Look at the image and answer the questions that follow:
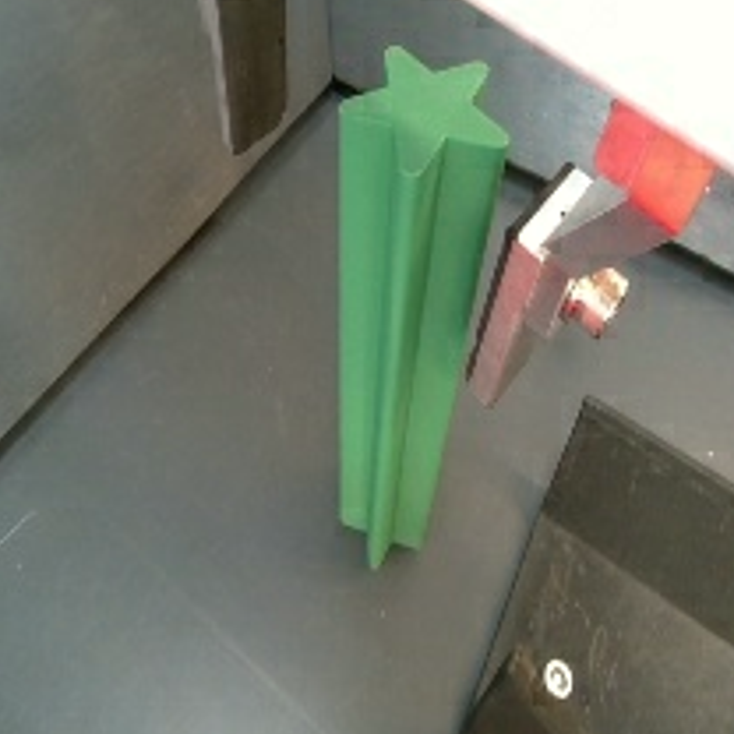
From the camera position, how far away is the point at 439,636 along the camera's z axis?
214 millimetres

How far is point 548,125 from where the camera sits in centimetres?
32.1

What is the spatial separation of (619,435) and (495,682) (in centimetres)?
10.1

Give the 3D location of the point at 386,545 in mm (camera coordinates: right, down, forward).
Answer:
(7, 52, 219)

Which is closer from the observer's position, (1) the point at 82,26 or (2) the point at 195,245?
(1) the point at 82,26

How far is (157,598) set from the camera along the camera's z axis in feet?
0.70

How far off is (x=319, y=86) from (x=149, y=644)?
0.27 m

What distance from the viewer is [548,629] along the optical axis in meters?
0.21

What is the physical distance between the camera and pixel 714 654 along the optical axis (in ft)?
0.69

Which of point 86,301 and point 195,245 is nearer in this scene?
point 86,301

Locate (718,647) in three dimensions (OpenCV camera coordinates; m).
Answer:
(0.127, 0.076, 0.211)

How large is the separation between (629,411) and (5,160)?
300mm

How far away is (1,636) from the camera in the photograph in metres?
0.20

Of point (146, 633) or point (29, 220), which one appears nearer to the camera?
point (146, 633)

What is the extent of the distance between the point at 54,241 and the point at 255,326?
100mm

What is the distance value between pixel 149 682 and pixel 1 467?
10.5 cm

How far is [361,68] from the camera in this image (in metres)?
0.36

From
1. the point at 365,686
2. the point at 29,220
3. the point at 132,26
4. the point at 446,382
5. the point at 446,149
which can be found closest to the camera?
the point at 446,149

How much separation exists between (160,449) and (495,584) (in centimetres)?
14.9

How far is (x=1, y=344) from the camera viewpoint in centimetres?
23.4

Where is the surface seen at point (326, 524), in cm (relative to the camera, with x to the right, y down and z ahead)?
(-1.7, 4.9, 23.3)

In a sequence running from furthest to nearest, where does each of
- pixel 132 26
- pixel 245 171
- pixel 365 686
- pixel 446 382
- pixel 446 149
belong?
pixel 245 171 > pixel 132 26 > pixel 365 686 > pixel 446 382 > pixel 446 149

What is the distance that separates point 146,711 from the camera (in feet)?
0.64
